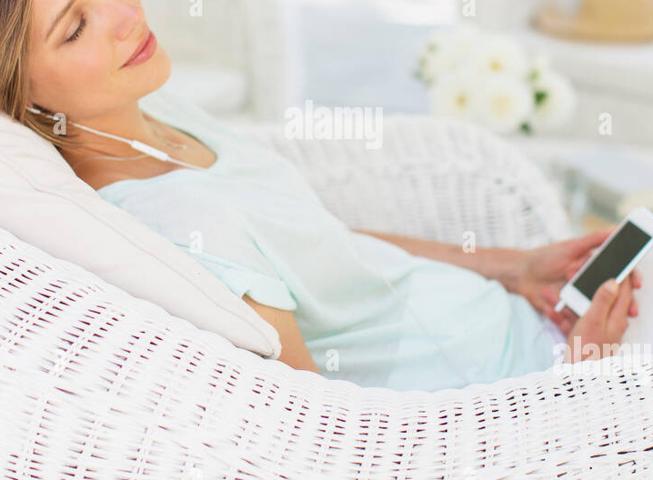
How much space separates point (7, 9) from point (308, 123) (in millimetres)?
646

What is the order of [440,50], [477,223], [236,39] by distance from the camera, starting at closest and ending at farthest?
[477,223]
[440,50]
[236,39]

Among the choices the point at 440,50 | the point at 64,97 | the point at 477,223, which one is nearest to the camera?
the point at 64,97

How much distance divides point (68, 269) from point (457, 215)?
0.76 metres

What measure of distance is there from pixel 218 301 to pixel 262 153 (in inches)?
16.1

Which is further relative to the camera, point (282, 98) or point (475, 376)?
point (282, 98)

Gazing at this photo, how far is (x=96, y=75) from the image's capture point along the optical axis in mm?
1030

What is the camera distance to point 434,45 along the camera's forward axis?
1792 mm

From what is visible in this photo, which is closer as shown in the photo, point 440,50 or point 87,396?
point 87,396

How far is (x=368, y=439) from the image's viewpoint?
0.84 m

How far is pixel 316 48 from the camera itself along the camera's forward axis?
3765mm

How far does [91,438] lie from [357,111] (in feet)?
5.88

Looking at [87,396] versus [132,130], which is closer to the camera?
[87,396]

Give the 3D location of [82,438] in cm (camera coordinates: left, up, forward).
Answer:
(18, -15, 77)

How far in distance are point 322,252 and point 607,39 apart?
4.90ft

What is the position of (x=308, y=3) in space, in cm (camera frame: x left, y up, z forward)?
(8, 101, 426)

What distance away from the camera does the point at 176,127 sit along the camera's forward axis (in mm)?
1277

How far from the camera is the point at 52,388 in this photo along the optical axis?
77 centimetres

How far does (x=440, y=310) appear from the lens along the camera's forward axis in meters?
1.26

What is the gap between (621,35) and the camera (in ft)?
7.73

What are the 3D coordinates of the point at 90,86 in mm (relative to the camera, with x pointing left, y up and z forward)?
(242, 157, 1036)

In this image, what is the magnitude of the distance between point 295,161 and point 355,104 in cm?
184

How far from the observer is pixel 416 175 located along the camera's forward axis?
1471 mm
